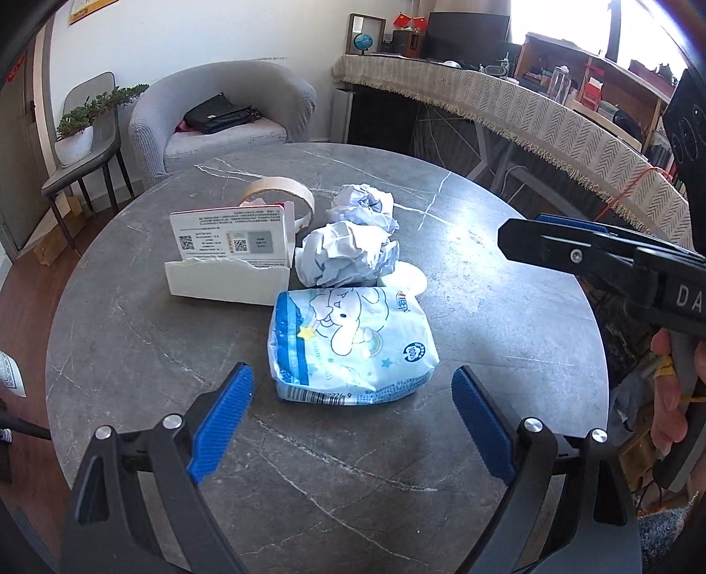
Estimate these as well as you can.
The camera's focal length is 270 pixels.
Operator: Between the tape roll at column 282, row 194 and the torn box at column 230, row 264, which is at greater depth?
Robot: tape roll
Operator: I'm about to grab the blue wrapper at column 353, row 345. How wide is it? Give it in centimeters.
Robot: 7.7
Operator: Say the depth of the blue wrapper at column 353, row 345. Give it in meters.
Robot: 0.127
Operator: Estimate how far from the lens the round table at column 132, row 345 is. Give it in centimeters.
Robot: 12.0
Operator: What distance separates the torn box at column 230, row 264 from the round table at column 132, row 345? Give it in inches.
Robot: 3.2
